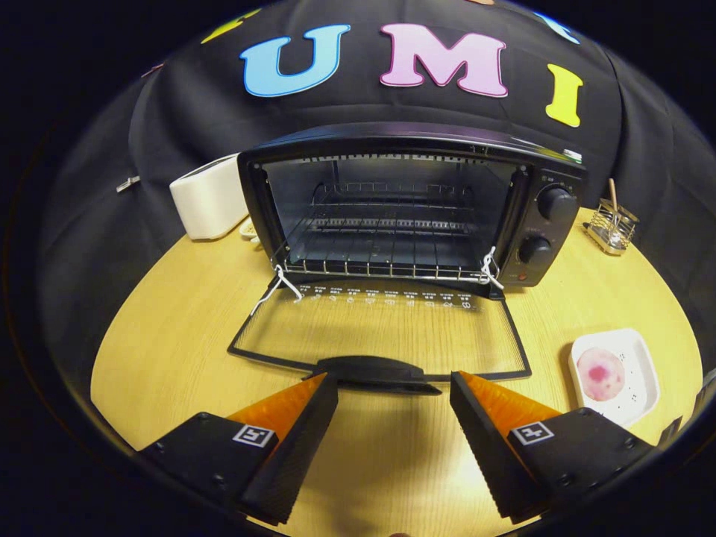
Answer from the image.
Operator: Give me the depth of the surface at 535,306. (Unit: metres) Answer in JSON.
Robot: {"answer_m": 0.242}
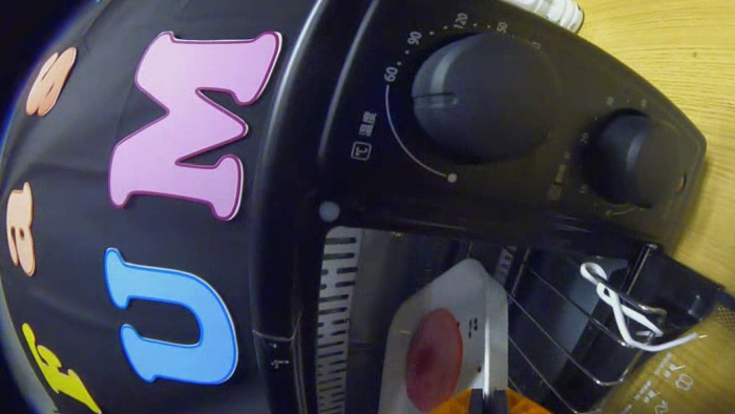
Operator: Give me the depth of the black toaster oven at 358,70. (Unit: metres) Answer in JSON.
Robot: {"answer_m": 0.078}
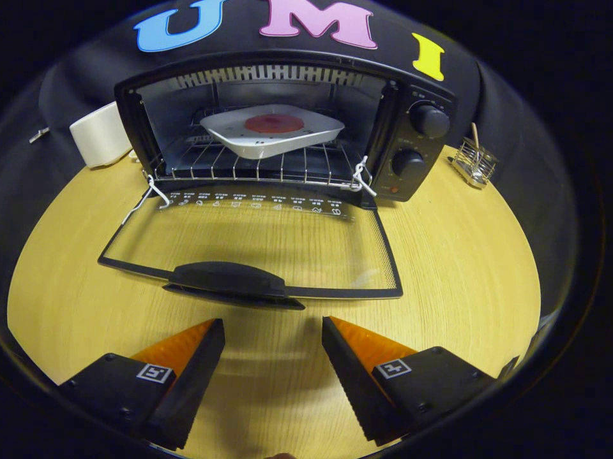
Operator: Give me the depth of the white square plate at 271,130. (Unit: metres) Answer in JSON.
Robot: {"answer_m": 0.210}
